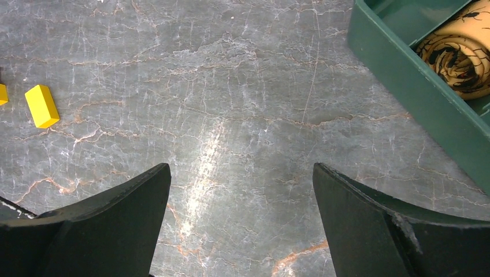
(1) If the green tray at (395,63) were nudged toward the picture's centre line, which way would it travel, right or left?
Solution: left
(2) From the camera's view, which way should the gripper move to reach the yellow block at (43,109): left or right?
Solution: left
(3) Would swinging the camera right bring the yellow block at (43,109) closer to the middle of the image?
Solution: no
